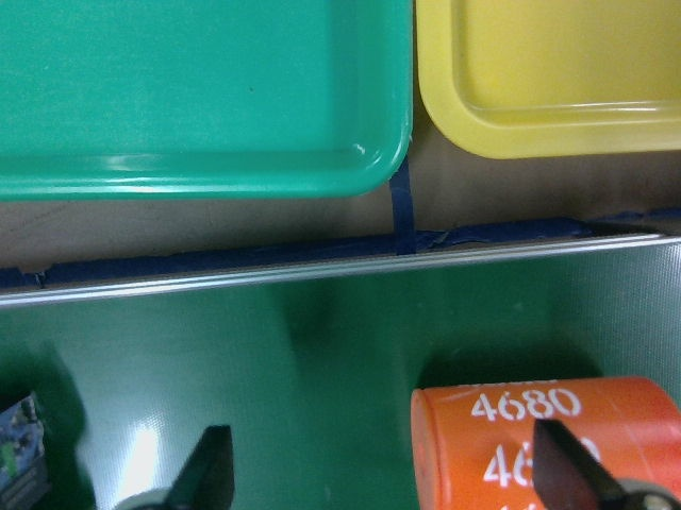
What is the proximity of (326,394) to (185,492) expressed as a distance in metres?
0.080

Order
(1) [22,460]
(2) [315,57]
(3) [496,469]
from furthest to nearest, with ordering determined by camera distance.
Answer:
(2) [315,57]
(1) [22,460]
(3) [496,469]

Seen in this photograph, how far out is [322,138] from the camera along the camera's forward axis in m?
0.234

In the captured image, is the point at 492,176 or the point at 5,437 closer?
the point at 5,437

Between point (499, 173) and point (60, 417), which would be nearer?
point (60, 417)

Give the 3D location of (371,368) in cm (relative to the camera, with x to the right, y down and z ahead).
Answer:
(1.1, 4.2, 18.4)

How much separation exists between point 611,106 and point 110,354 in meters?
0.247

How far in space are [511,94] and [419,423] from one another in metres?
0.159

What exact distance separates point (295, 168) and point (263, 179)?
0.052 feet

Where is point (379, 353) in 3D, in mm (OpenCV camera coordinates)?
(14, 36, 183)

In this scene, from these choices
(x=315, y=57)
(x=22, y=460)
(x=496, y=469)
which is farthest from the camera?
(x=315, y=57)

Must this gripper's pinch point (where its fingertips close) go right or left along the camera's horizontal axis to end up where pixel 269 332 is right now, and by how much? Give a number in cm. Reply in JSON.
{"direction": "left", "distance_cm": 3.8}

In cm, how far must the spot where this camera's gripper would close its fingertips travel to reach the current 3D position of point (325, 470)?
4.3

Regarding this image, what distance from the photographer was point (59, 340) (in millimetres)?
179

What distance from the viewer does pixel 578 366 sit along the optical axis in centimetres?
18.6

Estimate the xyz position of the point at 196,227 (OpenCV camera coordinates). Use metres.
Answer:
(-0.071, -0.013, 0.240)

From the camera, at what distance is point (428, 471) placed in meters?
0.160

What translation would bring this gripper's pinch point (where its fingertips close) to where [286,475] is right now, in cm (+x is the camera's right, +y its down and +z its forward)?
(-3.3, 2.7, 3.0)

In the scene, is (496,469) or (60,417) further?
(60,417)

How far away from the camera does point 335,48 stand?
0.228m

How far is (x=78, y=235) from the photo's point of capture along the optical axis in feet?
0.783

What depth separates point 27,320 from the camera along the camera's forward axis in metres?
0.178

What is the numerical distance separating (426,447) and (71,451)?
5.23 inches

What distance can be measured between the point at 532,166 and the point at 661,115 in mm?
58

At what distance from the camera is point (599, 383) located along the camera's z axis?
171 millimetres

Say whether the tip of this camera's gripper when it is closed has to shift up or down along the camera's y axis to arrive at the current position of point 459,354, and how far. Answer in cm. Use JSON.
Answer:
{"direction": "up", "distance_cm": 2.1}

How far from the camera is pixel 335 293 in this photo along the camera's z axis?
0.178 meters
